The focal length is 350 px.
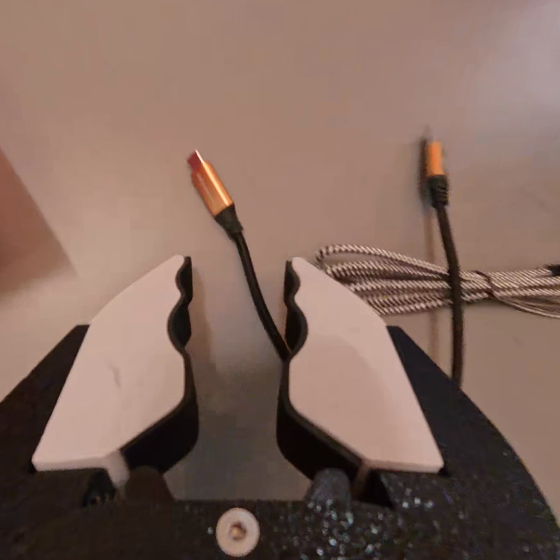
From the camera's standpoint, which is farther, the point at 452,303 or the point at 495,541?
the point at 452,303

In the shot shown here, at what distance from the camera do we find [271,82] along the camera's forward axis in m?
0.172

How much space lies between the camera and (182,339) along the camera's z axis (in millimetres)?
101

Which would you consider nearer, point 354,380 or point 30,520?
point 30,520

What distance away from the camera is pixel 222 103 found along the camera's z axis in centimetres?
16.3

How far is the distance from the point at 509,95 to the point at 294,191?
13.7 cm

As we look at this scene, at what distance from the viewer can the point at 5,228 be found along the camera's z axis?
131 mm

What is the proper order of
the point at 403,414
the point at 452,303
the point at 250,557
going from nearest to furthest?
the point at 250,557 → the point at 403,414 → the point at 452,303

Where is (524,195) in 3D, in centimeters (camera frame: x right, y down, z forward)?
(12.8, -4.5, 20.6)

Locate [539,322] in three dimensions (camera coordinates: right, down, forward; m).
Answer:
(0.133, 0.023, 0.200)

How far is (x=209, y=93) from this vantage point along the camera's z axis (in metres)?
0.162

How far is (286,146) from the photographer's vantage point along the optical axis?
0.558 feet

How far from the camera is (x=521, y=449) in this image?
0.187 metres

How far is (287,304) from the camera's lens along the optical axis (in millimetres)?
126

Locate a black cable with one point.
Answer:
(259,297)

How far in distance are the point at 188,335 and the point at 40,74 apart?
5.09 inches

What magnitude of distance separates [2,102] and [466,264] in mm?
224

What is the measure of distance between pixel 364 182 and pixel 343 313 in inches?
4.00
